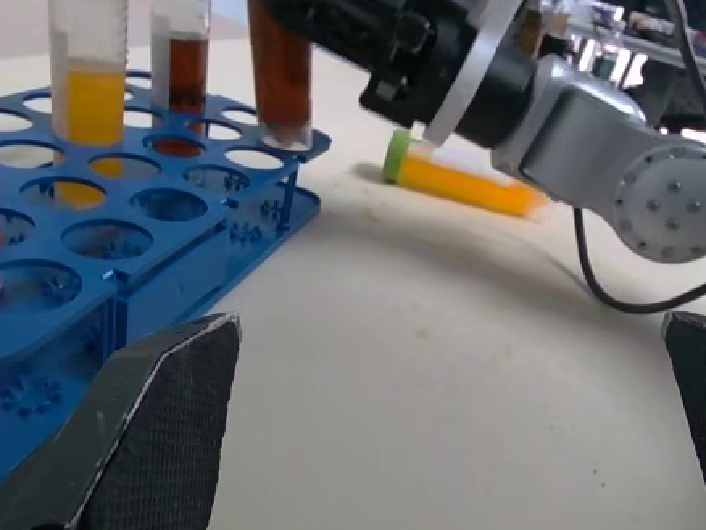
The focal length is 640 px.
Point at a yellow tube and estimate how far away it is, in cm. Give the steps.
Position in the image: (423, 168)
Edges: (387, 153), (538, 210)
Size in pixels = √((538 − 387)² + (210 − 153)²) = 161 px
Physical size ≈ 10.9 cm
Distance from the camera = focal length × physical size / size in pixels = 640 × 10.9 / 161 = 43.3 cm
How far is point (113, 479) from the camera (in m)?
0.061
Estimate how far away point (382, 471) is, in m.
0.205
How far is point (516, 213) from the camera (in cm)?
43.2
